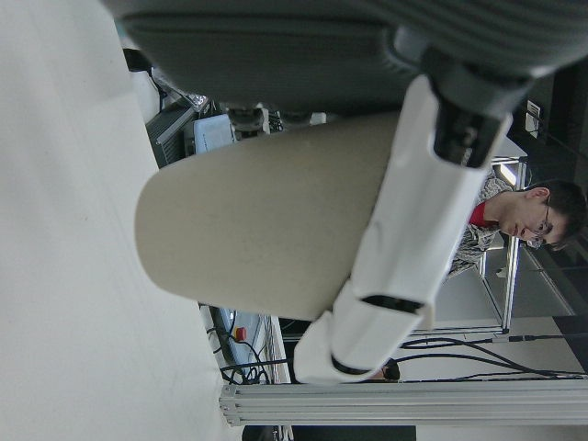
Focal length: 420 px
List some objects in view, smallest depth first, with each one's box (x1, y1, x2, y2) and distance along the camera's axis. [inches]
1. light blue box: [194, 115, 235, 154], 27.8 in
2. red emergency stop button: [234, 327, 247, 341], 36.0 in

